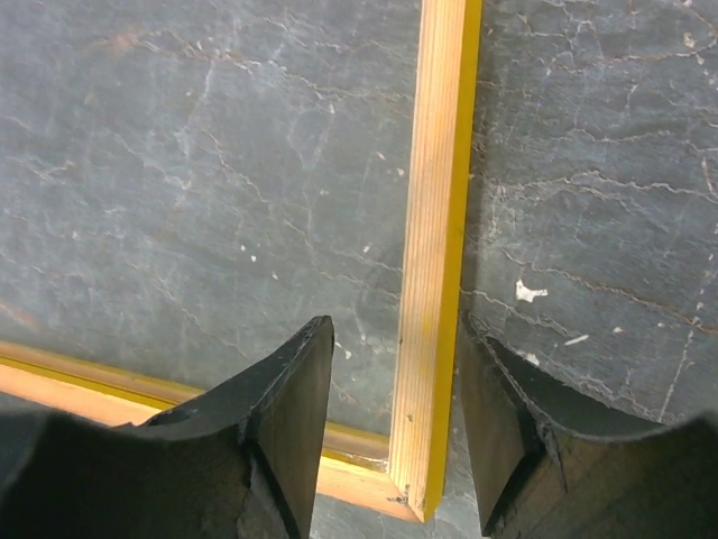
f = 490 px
1. How far away from the viewer does point (x=432, y=225) sit in mm? Leave out the unit.
162
2. How far is point (x=212, y=412) from where the picture was taken in mm? Leave out the unit.
78
3. Between point (x=336, y=365) and point (x=156, y=88), which is nearer the lens?
point (x=336, y=365)
4. At what distance from the camera does point (x=578, y=137) appear in mm? Leave out the unit.
154
5. From the camera, how far is point (x=404, y=303) in mm? Leave out the unit.
171
6. dist point (x=404, y=303) to point (x=432, y=225) in mm? Leave out the unit.
30
7. Could you work out the distance between point (x=336, y=365) and point (x=683, y=263) in mm? Leave out the unit.
131
